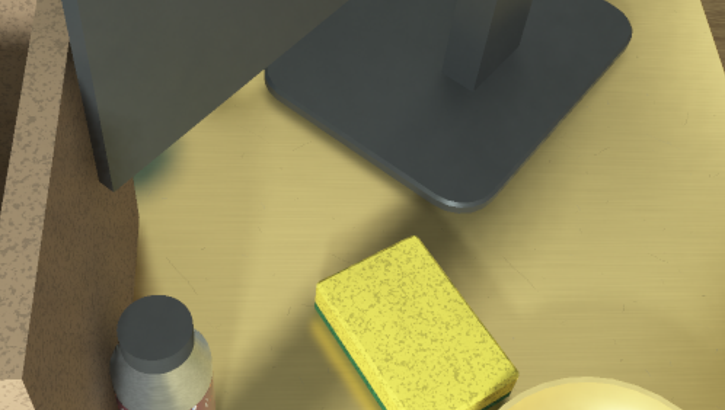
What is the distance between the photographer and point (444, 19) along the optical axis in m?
0.679

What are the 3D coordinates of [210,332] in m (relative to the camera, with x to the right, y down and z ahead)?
(-0.079, 0.067, 0.546)

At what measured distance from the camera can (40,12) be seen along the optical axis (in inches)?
14.47

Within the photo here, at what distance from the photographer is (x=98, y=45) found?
348 mm

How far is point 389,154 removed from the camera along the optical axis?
0.610 meters

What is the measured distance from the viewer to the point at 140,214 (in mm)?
584

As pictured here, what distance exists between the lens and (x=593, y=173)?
62.8 centimetres

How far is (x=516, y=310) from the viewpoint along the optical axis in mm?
568

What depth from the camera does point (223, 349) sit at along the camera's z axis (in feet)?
1.776

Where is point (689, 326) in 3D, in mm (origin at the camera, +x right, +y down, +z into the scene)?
(186, 69, 571)

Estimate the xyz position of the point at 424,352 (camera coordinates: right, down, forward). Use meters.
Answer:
(0.032, 0.075, 0.521)

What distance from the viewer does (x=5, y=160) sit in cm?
51.3

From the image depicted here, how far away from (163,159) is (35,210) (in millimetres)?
288

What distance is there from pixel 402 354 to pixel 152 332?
14.4 centimetres
